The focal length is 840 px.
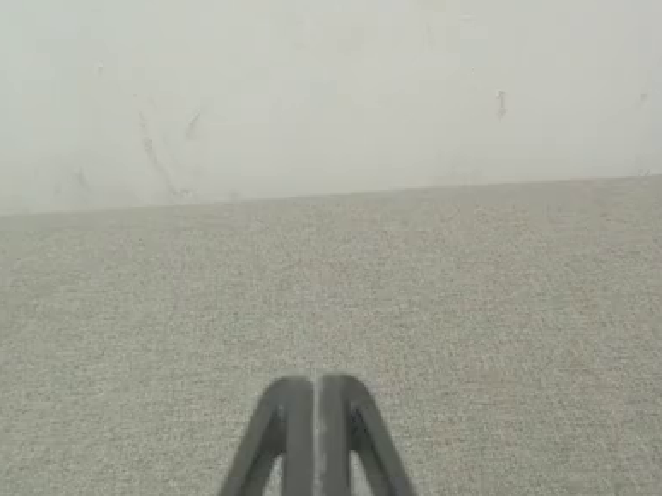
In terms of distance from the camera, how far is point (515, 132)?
0.651 m

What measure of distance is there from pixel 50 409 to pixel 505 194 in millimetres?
286

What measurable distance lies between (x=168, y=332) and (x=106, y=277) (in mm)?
72

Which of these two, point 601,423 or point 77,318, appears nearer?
point 601,423

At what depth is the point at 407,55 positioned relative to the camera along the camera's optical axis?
621 millimetres

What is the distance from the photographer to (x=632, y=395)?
12.25 inches

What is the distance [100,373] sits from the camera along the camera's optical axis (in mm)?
349

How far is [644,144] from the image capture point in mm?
657

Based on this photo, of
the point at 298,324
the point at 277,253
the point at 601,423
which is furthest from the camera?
the point at 277,253

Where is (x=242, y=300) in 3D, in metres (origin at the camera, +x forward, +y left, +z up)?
(0.390, 0.041, -0.025)

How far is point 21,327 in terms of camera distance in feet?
1.268

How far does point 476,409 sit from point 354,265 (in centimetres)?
12.4

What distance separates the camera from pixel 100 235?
48.1 cm

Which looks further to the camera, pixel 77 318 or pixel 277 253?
pixel 277 253

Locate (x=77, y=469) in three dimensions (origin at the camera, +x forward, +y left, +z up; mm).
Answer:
(300, 92, -81)

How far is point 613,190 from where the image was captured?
491mm

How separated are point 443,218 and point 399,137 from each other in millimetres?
200

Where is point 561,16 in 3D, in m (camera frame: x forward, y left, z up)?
(0.609, -0.164, 0.163)

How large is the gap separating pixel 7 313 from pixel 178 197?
11.07 inches

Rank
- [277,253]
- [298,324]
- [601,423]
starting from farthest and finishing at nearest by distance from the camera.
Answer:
1. [277,253]
2. [298,324]
3. [601,423]

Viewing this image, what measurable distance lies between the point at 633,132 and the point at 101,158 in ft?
1.336

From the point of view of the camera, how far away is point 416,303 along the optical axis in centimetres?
37.8
